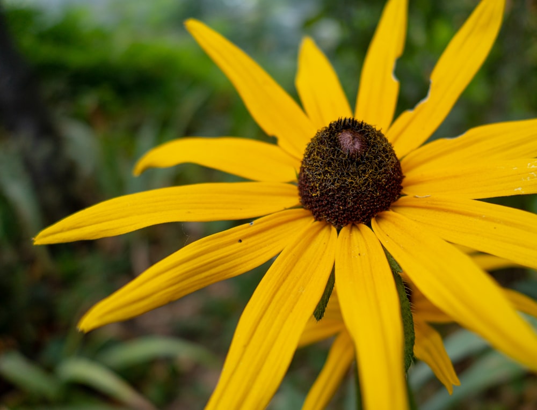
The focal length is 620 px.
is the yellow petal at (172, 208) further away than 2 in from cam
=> Yep.
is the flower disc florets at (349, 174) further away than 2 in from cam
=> Yep.
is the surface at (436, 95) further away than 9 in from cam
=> Nope.
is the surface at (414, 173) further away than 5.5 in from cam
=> Nope.
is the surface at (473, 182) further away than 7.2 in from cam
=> Nope.
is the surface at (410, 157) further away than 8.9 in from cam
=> Nope.
